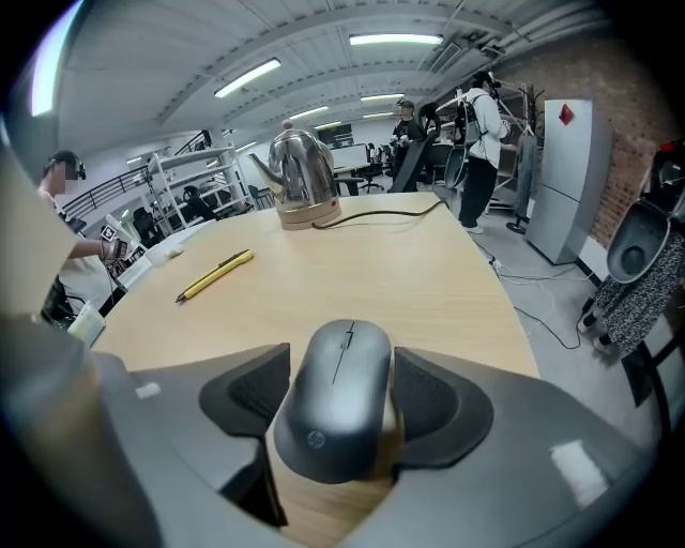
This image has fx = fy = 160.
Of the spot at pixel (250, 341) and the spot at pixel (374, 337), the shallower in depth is the spot at pixel (374, 337).
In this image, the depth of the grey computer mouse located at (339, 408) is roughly 2.7 in.
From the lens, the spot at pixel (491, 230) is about 60.1 in away.
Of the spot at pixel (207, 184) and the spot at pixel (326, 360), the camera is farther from the spot at pixel (207, 184).
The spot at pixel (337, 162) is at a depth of 76.7 in.
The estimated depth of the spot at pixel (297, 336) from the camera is 5.5 in.
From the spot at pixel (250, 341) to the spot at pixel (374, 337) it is 4.8 in.
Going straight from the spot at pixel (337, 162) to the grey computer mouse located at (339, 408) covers 94.5 in.
